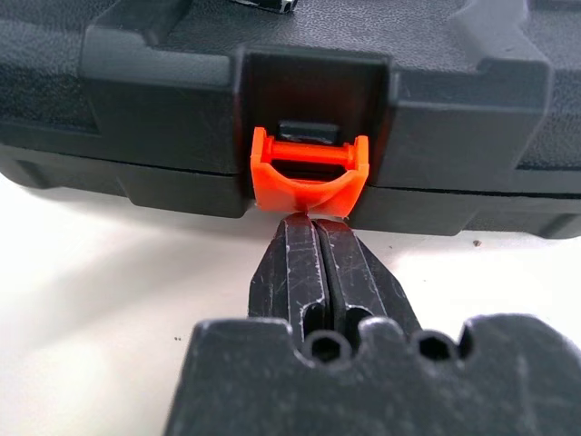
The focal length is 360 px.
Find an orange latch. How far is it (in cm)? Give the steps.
Pixel: (279, 193)
Edges: (250, 168), (367, 177)
Size in the image = √((367 − 250)² + (177 − 168)²) = 117 px
Real size ≈ 2.5 cm
Depth = focal length × real size / size in the image = 360 × 2.5 / 117 = 7.7 cm
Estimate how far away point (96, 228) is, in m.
0.114
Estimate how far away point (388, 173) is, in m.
0.086
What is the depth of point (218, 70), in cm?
7.2
